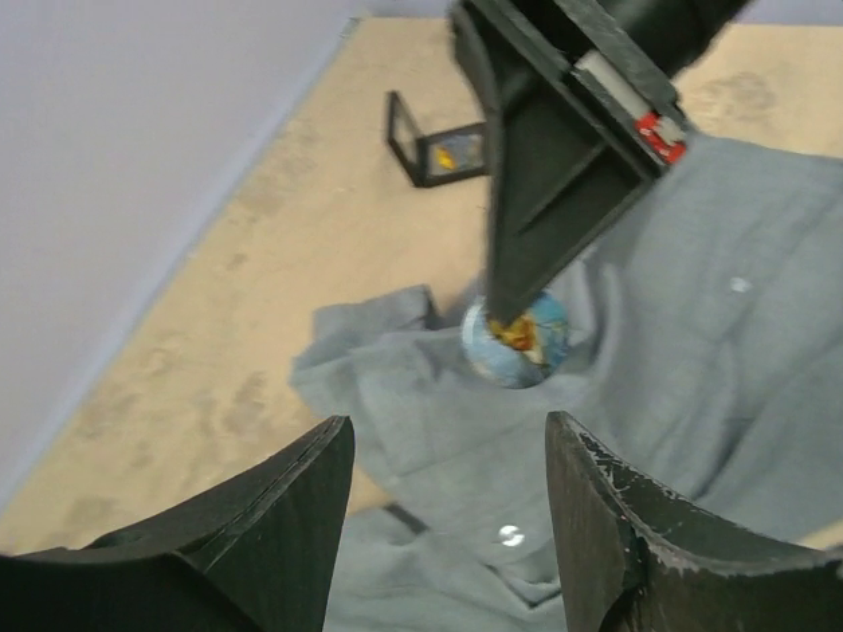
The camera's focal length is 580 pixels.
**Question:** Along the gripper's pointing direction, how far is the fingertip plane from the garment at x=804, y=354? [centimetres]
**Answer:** 17.0cm

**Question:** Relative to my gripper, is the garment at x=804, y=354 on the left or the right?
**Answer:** right

